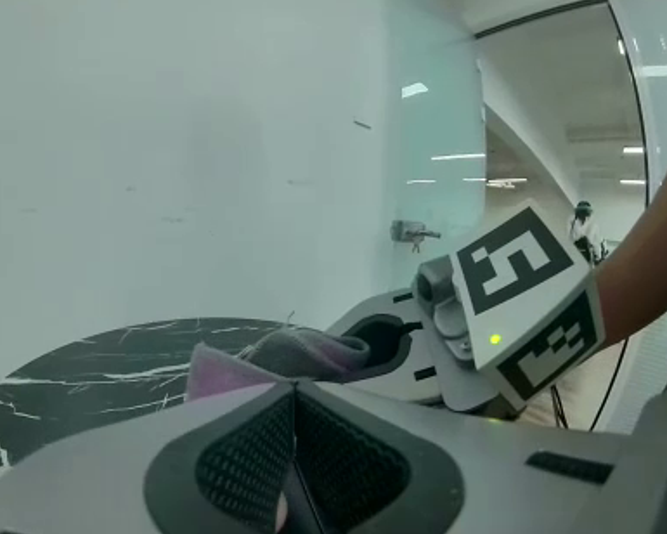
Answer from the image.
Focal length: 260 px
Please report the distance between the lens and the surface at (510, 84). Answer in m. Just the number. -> 2.200
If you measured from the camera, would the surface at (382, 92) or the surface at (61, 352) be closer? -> surface at (61, 352)
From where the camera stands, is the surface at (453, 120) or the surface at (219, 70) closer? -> surface at (219, 70)
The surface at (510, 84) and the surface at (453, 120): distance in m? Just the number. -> 1.900
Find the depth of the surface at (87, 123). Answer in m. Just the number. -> 0.448
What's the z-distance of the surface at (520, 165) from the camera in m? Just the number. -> 3.857
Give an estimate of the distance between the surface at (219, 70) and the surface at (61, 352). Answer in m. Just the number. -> 0.862
